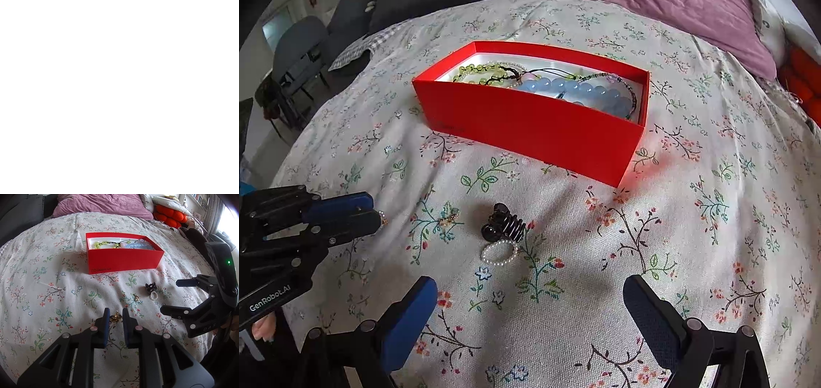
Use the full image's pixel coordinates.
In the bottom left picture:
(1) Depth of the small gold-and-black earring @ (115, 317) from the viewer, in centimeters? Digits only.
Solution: 13.5
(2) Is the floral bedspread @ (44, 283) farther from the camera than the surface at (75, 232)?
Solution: No
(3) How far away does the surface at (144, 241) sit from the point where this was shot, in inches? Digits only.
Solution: 8.7
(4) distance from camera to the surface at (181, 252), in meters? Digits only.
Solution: 0.347
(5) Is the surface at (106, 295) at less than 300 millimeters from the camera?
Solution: Yes
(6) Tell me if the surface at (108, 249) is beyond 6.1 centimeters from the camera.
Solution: Yes
